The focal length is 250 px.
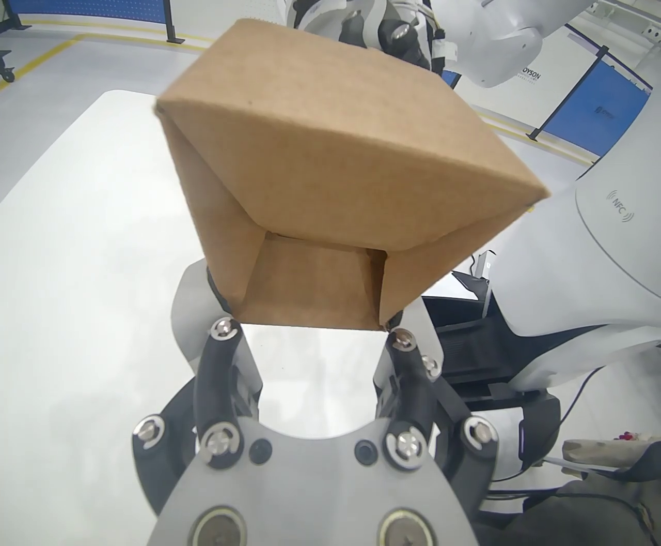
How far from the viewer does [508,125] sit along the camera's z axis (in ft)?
9.856

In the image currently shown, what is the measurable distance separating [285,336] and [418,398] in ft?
0.822

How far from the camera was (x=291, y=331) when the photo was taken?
1.038 feet

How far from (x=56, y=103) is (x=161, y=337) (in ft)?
6.990

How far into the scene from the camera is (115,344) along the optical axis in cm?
25.3

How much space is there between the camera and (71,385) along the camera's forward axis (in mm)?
221

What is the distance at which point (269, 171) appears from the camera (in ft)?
0.170

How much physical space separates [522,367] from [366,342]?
1.374ft

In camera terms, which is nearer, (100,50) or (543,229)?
(543,229)

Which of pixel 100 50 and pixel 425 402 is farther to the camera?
pixel 100 50

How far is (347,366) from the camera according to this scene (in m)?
0.310

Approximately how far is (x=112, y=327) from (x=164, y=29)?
3285 mm

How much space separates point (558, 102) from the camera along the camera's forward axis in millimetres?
2700

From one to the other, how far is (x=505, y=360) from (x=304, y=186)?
774 mm

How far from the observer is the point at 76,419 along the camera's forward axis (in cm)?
20.8

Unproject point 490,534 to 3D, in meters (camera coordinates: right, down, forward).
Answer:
(0.293, 0.430, 0.366)

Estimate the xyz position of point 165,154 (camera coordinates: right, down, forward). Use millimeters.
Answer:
(-268, -219, 428)

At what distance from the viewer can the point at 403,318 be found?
10.7cm

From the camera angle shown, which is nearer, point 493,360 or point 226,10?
point 493,360

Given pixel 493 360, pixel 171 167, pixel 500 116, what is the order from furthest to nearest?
pixel 500 116 → pixel 493 360 → pixel 171 167

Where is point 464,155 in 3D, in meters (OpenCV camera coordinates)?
(0.030, -0.024, 0.048)

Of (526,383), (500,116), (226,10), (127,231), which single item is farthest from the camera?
(500,116)

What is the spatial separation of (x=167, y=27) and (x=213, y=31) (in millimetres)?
429
